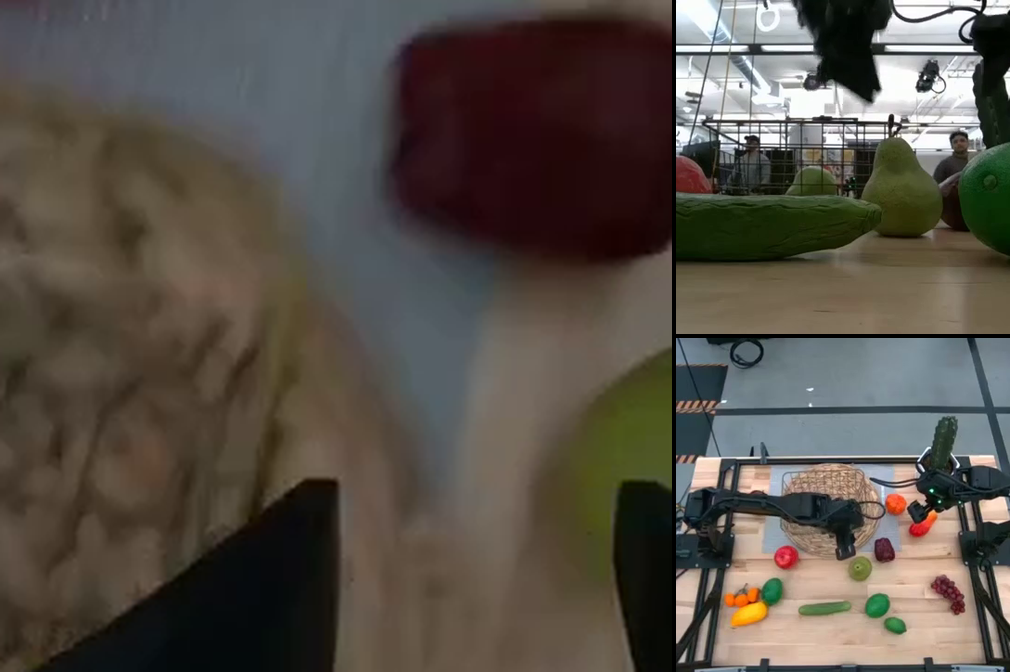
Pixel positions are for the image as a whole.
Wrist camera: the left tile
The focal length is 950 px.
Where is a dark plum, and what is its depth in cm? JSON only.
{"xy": [553, 133], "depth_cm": 22.5}
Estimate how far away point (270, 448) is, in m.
0.255
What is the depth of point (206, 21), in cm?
28.8
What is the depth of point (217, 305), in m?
0.260
